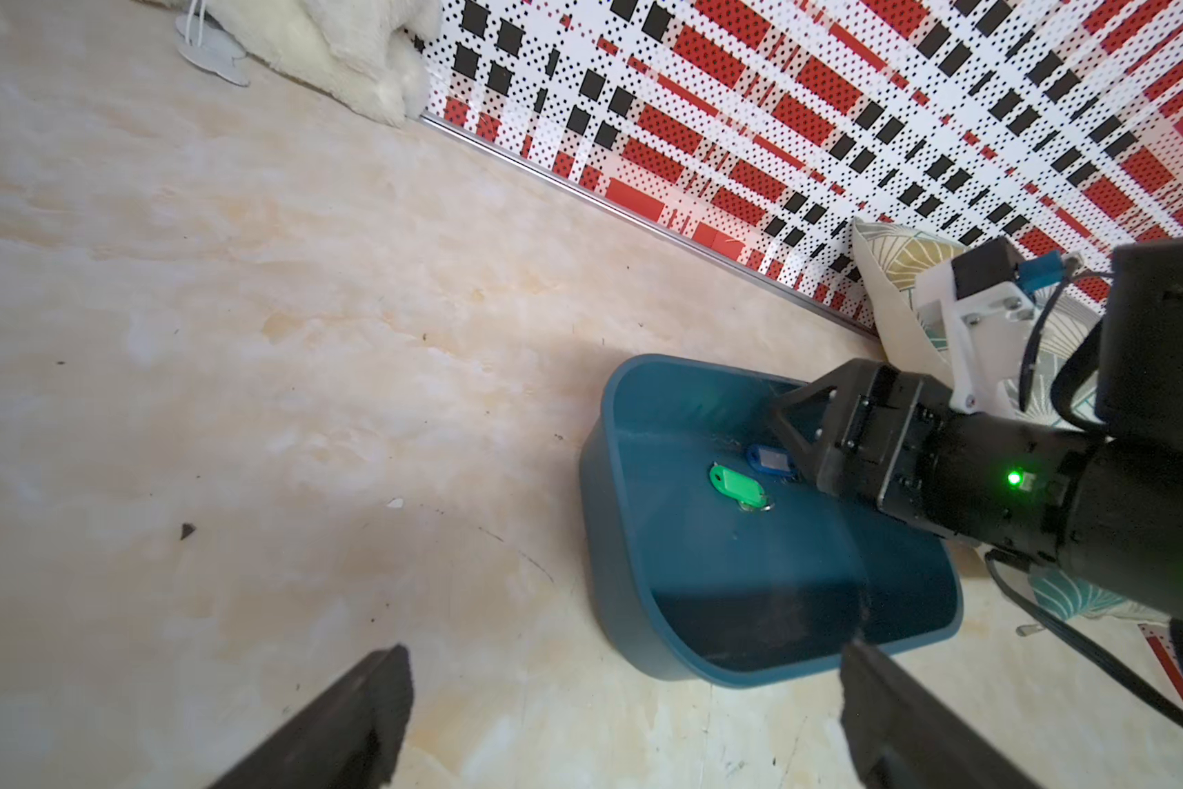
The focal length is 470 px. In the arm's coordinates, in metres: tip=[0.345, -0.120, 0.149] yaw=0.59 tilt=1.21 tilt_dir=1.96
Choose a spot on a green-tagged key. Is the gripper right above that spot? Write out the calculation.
Green-tagged key: at (732, 484)
Going straight down, the gripper lands at: (465, 746)
Offset right in the picture ≈ 0.151 m
Offset up in the picture ≈ 0.149 m
Picture right, in the arm's axes = (cos(yaw), sin(yaw)) = (cos(0.59), sin(0.59)) = (0.831, 0.556)
Picture up, in the arm's axes = (-sin(yaw), cos(yaw)) = (-0.556, 0.831)
Move = offset right × picture right + offset up × picture up = 0.151 × (0.831, 0.556) + 0.149 × (-0.556, 0.831) = (0.043, 0.208) m
New position = tip + move = (0.345, -0.120) + (0.043, 0.208) = (0.388, 0.088) m
Distance to move = √(0.043² + 0.208²) = 0.212 m
Lined up (within 0.02 m)? 0.212 ≥ 0.02, so no
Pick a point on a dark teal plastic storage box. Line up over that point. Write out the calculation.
Dark teal plastic storage box: at (727, 591)
Going straight down, the gripper lands at: (465, 746)
Offset right in the picture ≈ 0.144 m
Offset up in the picture ≈ 0.082 m
Picture right, in the arm's axes = (cos(yaw), sin(yaw)) = (cos(0.59), sin(0.59)) = (0.831, 0.556)
Picture up, in the arm's axes = (-sin(yaw), cos(yaw)) = (-0.556, 0.831)
Move = offset right × picture right + offset up × picture up = 0.144 × (0.831, 0.556) + 0.082 × (-0.556, 0.831) = (0.074, 0.148) m
New position = tip + move = (0.345, -0.120) + (0.074, 0.148) = (0.419, 0.028) m
Distance to move = √(0.074² + 0.148²) = 0.165 m
Lined up already (within 0.02 m)? 0.165 ≥ 0.02, so no
